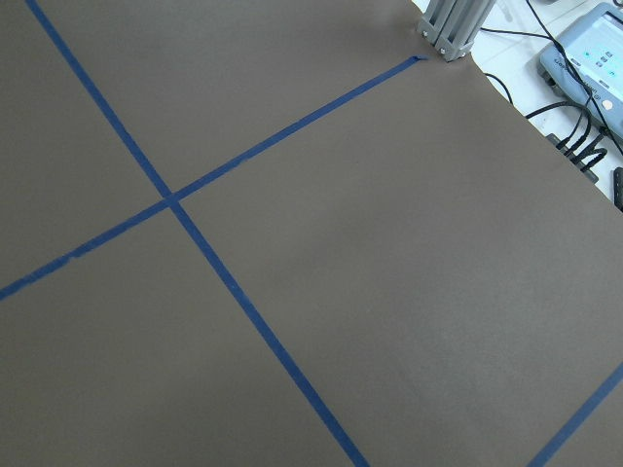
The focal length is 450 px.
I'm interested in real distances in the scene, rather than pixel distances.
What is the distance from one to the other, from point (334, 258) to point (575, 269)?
25.7 cm

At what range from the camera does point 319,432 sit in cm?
38.1

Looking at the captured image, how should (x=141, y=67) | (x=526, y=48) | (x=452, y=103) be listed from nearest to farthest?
(x=141, y=67) → (x=452, y=103) → (x=526, y=48)

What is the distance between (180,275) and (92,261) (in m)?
0.080

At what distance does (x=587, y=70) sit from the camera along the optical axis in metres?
0.697

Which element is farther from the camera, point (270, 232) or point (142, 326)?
point (270, 232)

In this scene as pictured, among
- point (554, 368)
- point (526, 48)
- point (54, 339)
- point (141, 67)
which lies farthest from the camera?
point (526, 48)

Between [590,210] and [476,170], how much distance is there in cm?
13.5

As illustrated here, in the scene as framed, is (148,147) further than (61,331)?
Yes

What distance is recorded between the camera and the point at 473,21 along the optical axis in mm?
503

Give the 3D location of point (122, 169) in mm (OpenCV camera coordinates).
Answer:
(-191, -62, 451)

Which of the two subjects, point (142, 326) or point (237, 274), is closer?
point (142, 326)

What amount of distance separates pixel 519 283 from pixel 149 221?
373 mm

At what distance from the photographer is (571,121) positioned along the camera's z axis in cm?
67.8

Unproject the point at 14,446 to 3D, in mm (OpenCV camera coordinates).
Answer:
(-233, 167, 349)

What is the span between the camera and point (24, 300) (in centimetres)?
39.1

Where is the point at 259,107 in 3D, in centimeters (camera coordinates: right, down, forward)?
(-5.9, -13.9, 50.2)

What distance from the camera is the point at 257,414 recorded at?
38.0 cm

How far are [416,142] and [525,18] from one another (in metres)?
0.443

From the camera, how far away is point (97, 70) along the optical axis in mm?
494

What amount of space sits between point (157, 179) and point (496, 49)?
1.929 ft

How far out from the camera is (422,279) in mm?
446

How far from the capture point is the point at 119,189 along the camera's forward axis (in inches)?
17.44
